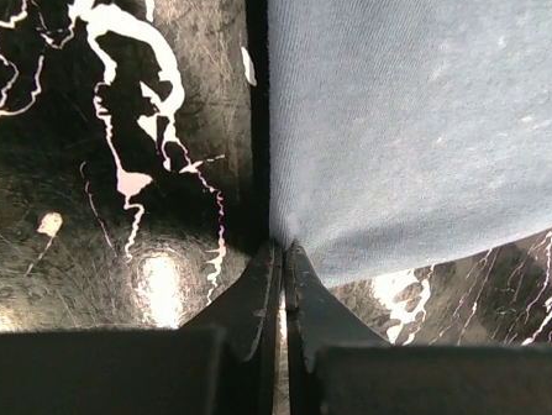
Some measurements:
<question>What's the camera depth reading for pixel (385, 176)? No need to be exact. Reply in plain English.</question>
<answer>15 centimeters from the camera.</answer>
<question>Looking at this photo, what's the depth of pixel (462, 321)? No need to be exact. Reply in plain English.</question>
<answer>About 25 centimeters from the camera.</answer>
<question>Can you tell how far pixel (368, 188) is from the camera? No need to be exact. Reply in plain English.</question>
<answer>Pixel (368, 188) sits about 15 centimeters away.</answer>
